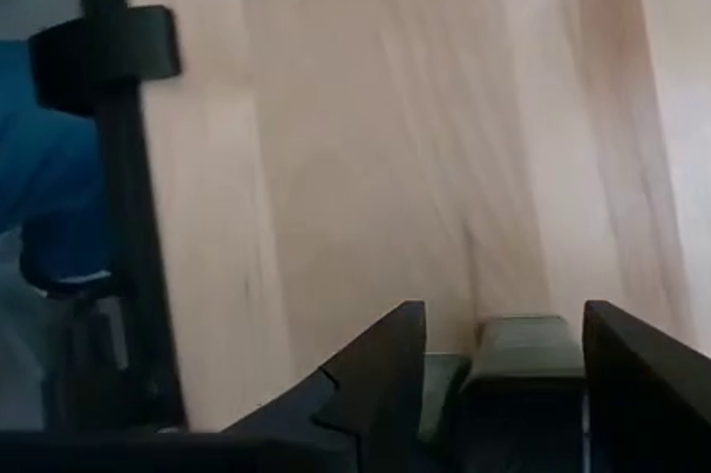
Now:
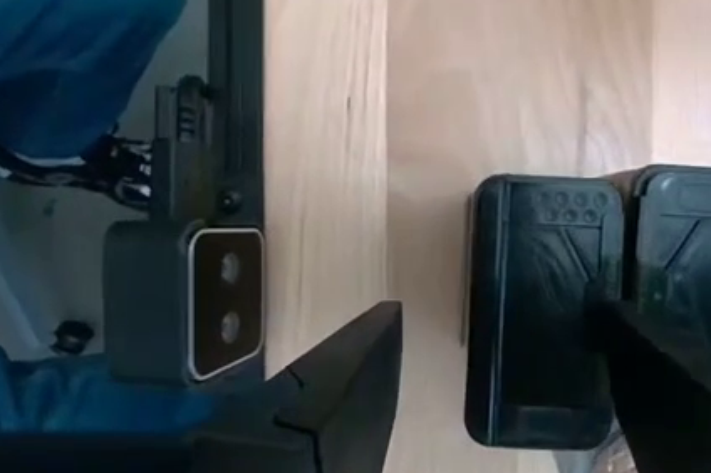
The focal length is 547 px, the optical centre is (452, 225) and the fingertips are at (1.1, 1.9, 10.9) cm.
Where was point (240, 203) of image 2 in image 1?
[159, 397]
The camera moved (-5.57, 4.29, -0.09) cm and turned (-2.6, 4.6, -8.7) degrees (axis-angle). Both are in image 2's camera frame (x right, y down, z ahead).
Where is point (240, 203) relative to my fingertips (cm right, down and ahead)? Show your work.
Match in image 1: (159, 397)
Lens distortion: small
With the camera's turn undone = (159, 397) rotated by (2.6, -4.6, 8.7) degrees = (82, 327)
Parallax in x = 82 - 240 = -158 px
Pixels from centre = 82 - 452 = -370 px
Depth = (focal length * move right - pixels from centre * move ahead) / parallax = (547 * (-5.57) - (-370) * (-0.09)) / (-158) = (-3046.79 - 33.3) / (-158) = -3080.09 / (-158) = 19.5 cm
Right of the camera = (x - centre x) * depth / focal length = (240 - 452) * 19.5 / 547 = -7.6 cm
Down from the camera = (y - centre y) * depth / focal length = (203 - 225) * 19.5 / 547 = -0.8 cm
Offset = (right, down, depth) - fingertips = (-7.6, -0.8, 19.5) - (1.1, 1.9, 10.9) = (-8.7, -2.7, 8.6) cm
Would the fingertips close on that exact spot? no
